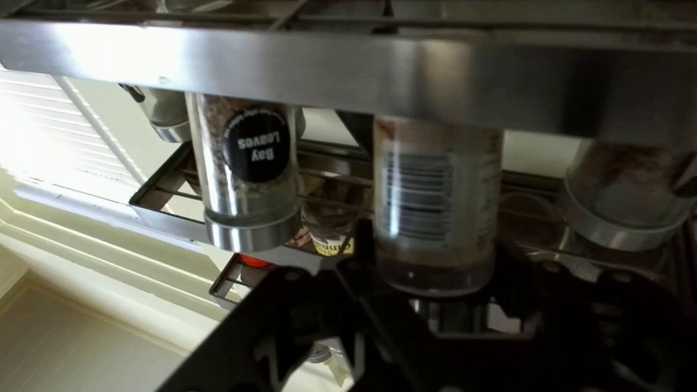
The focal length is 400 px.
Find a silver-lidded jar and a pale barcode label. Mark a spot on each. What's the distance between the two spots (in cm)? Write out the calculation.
Silver-lidded jar: pixel (626, 191), depth ≈ 14.2 cm
Pale barcode label: pixel (438, 196), depth ≈ 11.8 cm
Offset across the image ≈ 7.2 cm
Depth offset = 14.2 - 11.8 = 2.4 cm
Distance = √(offset across the image² + depth offset²) = √(7.2² + 2.4²) = 7.6 cm
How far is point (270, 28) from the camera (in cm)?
11.6
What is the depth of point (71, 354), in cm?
152.1
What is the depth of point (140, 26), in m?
0.13
